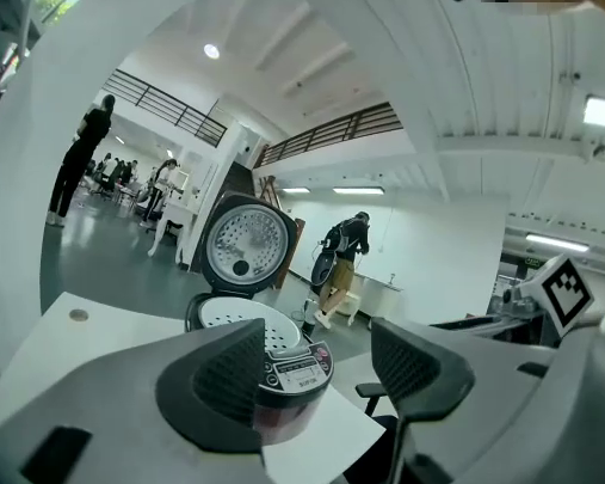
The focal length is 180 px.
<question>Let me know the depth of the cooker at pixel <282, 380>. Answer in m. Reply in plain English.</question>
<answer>The range from the camera to the cooker at pixel <282, 380> is 0.23 m.</answer>
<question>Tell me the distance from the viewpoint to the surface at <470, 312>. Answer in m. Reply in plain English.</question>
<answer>As far as I can tell, the surface at <470, 312> is 1.80 m from the camera.</answer>
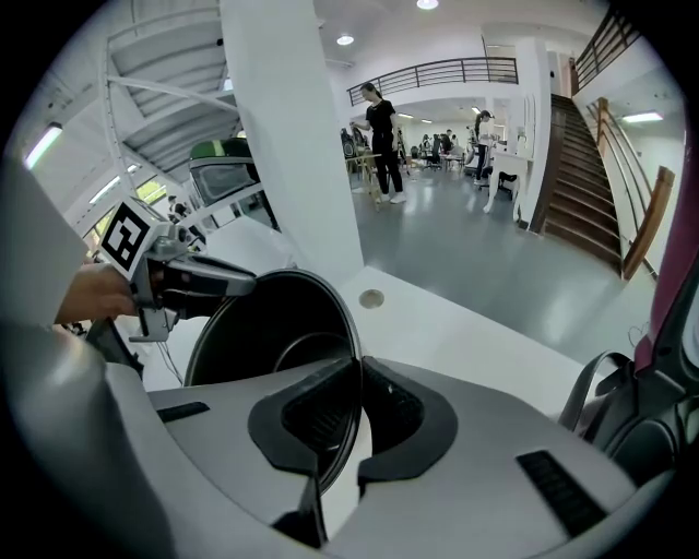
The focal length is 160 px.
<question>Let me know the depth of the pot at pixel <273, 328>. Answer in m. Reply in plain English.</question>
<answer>The range from the camera to the pot at pixel <273, 328> is 0.20 m.</answer>
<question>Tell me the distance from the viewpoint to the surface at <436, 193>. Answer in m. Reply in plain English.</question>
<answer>As far as I can tell, the surface at <436, 193> is 2.51 m from the camera.</answer>
